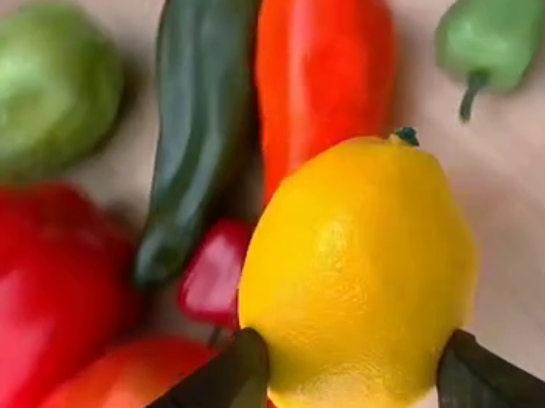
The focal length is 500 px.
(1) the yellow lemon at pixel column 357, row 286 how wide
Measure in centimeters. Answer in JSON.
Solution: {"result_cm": 4.8}
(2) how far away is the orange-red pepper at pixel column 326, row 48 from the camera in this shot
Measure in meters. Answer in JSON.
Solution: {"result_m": 0.136}
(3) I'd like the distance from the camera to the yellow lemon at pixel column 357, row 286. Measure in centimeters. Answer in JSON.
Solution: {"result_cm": 9.1}
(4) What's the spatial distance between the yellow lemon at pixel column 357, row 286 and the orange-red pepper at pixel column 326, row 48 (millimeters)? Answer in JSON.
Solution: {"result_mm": 78}
